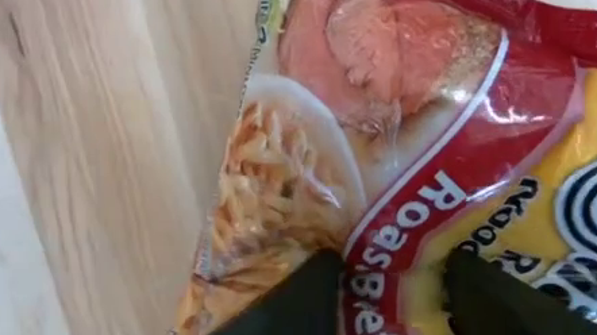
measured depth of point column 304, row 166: 0.09 meters
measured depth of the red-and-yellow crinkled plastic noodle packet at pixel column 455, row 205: 0.08 meters
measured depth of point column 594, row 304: 0.08 meters
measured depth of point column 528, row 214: 0.08 meters
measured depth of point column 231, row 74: 0.12 meters
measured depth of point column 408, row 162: 0.08 meters
